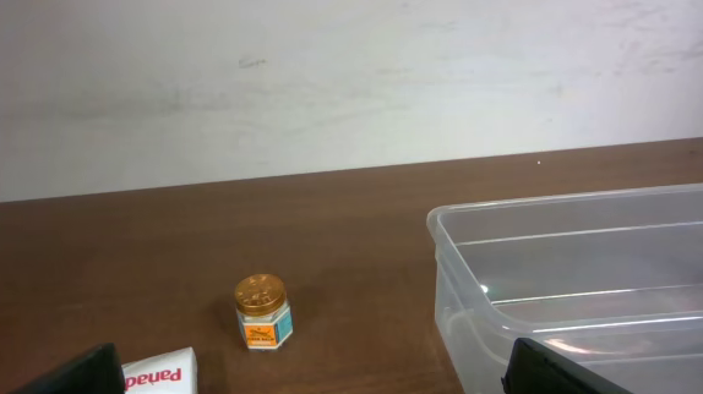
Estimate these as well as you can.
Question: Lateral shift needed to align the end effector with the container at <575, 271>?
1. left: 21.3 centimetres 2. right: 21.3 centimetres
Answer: 2

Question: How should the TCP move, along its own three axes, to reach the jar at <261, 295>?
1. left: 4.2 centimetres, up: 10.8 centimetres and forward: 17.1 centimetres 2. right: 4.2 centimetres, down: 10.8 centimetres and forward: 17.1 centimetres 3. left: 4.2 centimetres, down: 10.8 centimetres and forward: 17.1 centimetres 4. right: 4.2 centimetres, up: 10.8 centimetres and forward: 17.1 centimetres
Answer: 3

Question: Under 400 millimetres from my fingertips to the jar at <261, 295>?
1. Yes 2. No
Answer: 1

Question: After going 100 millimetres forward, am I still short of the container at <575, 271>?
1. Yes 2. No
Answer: 1

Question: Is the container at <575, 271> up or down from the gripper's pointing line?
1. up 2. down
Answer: 2

